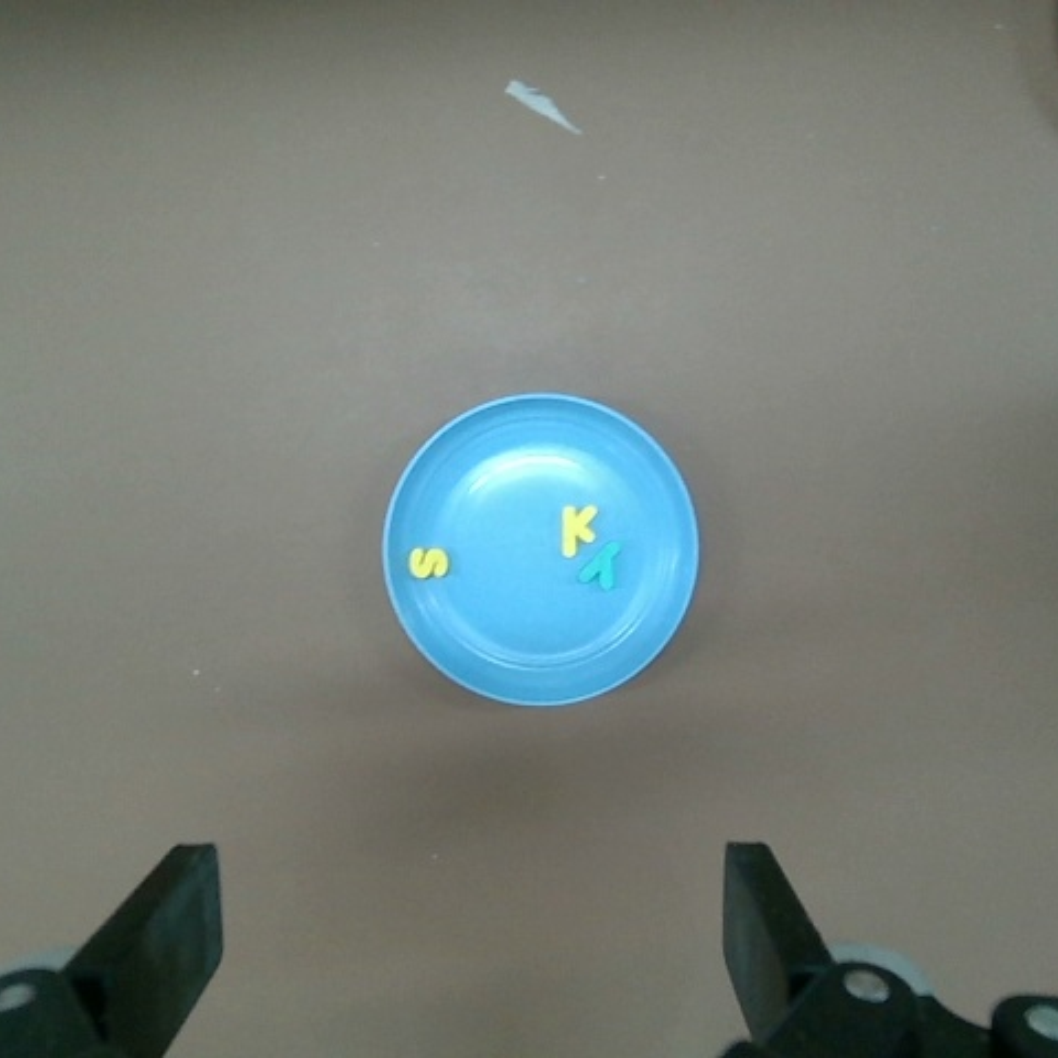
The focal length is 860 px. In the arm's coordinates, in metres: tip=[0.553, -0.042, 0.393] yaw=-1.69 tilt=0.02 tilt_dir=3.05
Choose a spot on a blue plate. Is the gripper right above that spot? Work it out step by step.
Blue plate: at (538, 596)
Where the gripper would land: (513, 566)
Error right in the picture: about 0.016 m
Error up in the picture: about -0.019 m
Picture right, in the arm's axes = (cos(yaw), sin(yaw)) = (cos(-1.69), sin(-1.69)) = (-0.119, -0.993)
Picture up, in the arm's axes = (-sin(yaw), cos(yaw)) = (0.993, -0.119)
Move = error right * picture right + error up * picture up = 0.016 * (-0.119, -0.993) + (-0.019) * (0.993, -0.119) = (-0.021, -0.014) m
Goal = tip + move = (0.553, -0.042) + (-0.021, -0.014) = (0.532, -0.056) m
Distance to move = sqrt((-0.021)^2 + (-0.014)^2) = 0.025 m
Lined up (within 0.02 m)? 0.025 >= 0.02, so no
